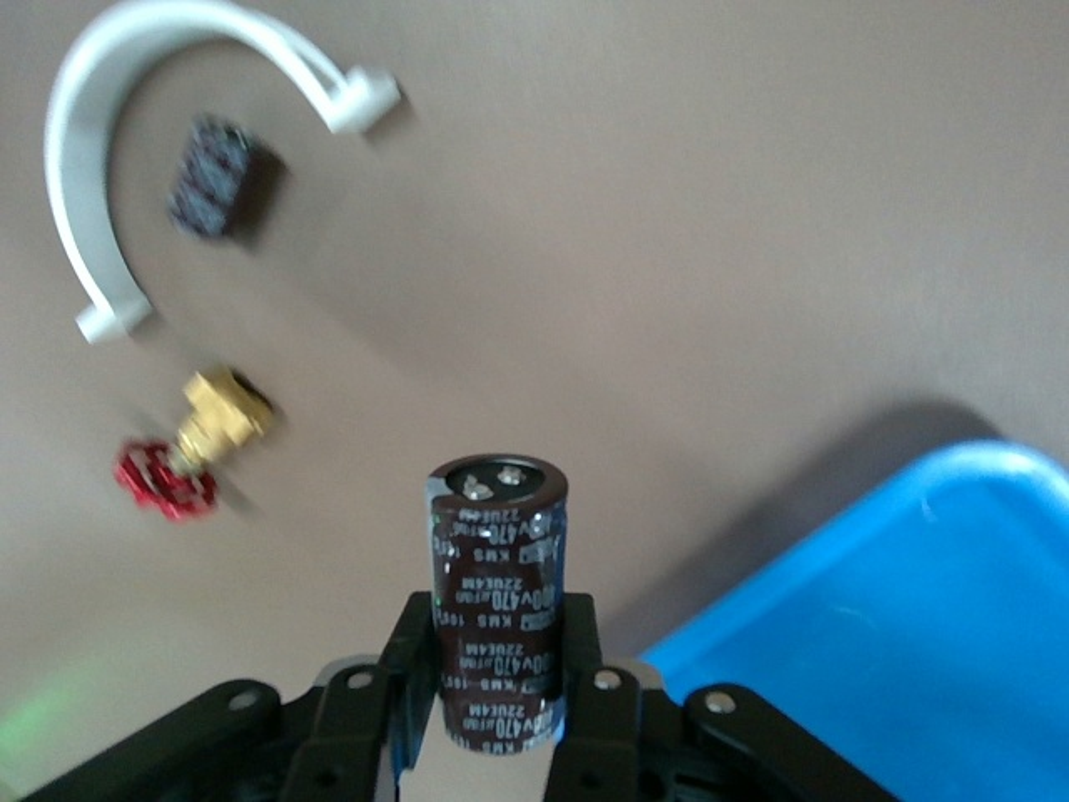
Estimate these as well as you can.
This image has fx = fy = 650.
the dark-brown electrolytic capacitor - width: 27 mm
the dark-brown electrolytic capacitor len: 65 mm
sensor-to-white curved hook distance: 312 mm
